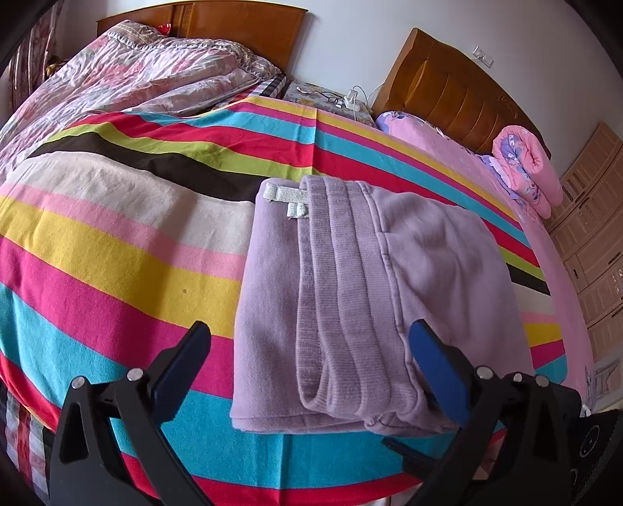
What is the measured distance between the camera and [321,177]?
201 millimetres

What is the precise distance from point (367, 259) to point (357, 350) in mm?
64

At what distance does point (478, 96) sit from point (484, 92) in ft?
0.226

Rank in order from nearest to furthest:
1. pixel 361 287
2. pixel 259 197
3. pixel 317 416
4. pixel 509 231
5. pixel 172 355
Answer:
pixel 172 355
pixel 317 416
pixel 361 287
pixel 259 197
pixel 509 231

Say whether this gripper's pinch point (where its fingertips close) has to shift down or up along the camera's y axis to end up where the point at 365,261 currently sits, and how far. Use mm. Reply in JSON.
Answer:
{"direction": "up", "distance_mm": 31}

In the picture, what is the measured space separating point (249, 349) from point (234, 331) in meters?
0.030

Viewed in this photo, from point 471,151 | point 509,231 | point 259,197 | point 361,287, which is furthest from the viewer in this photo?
point 471,151

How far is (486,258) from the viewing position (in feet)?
0.694

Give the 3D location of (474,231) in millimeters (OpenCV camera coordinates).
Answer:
(191, -28, 233)

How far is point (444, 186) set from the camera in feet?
1.370

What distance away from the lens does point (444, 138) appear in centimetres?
110.4

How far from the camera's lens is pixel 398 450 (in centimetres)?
11.2

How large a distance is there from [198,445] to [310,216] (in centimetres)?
18.5

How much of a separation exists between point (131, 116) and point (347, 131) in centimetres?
38.4

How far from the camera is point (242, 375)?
0.413ft

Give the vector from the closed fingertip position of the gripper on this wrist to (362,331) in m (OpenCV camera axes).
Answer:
(0.031, 0.010, 0.004)

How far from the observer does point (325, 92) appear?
114.1 cm

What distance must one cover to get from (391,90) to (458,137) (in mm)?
579

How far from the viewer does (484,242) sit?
0.229 metres

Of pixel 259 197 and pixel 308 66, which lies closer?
pixel 259 197

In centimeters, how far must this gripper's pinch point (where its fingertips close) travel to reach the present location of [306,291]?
2.5

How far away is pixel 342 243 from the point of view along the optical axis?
0.549ft

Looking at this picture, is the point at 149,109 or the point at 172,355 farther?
the point at 149,109

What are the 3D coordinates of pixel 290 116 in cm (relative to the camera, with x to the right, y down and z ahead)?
(-3.5, -24.3, 36.9)

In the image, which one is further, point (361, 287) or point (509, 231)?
point (509, 231)

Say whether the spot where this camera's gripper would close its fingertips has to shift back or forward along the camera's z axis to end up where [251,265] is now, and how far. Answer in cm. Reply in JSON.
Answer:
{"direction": "forward", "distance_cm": 3.8}

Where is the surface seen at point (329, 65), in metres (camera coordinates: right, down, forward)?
(0.115, -1.149, 1.115)
